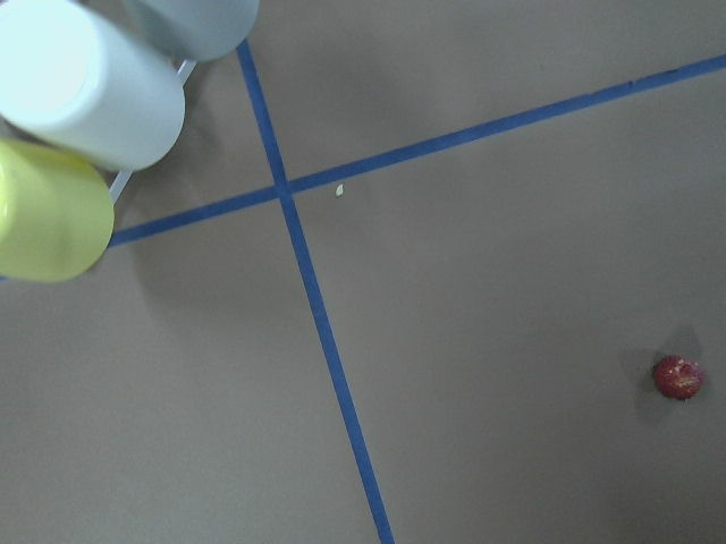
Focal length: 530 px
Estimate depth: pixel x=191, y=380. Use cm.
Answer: 37.6
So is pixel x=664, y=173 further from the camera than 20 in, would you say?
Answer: no
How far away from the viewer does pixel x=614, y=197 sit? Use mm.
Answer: 383
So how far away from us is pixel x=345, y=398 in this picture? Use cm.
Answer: 37.9
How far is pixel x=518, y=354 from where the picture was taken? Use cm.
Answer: 38.1
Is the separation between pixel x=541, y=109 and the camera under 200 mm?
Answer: no
